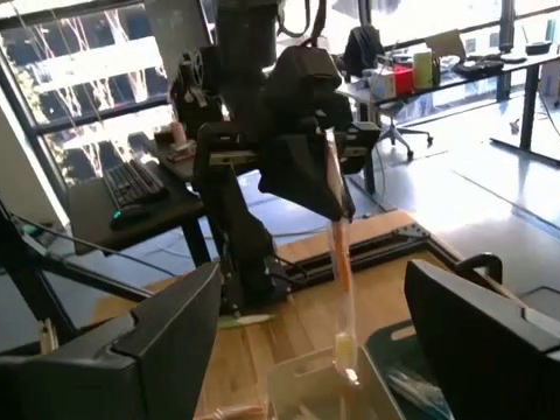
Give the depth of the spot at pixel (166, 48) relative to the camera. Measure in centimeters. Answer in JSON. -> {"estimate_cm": 135.0}
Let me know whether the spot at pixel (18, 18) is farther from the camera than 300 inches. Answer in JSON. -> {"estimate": false}
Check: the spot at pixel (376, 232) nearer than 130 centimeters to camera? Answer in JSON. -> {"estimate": true}
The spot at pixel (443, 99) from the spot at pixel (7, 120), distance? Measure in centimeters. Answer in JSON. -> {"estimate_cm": 403.4}
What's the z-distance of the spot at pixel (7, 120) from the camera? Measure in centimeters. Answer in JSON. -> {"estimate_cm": 300.2}
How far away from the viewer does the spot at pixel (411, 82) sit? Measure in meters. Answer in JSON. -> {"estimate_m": 2.272}
